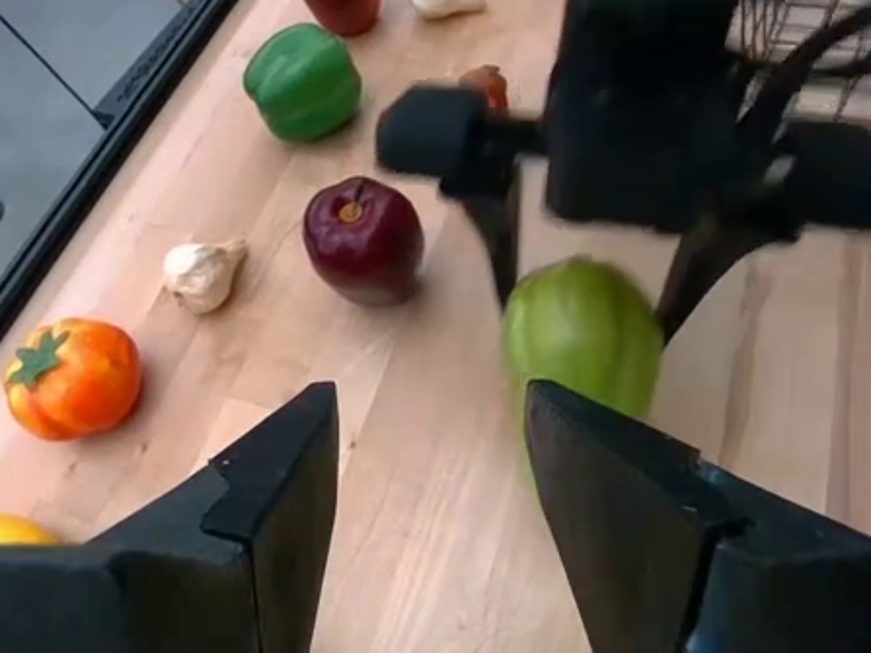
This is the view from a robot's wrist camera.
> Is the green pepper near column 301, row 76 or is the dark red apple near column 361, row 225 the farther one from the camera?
green pepper
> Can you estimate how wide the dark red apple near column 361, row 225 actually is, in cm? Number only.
7.1
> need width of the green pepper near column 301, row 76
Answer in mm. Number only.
77
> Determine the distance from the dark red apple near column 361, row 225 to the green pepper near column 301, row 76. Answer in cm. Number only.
16.6
